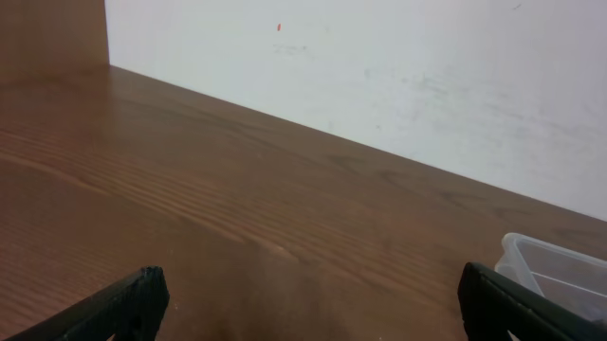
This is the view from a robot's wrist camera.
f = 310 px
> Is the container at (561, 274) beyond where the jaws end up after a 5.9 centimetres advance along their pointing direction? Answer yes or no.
Yes.
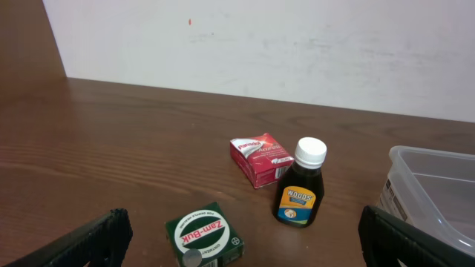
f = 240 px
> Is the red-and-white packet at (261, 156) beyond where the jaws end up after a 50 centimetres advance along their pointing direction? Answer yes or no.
No.
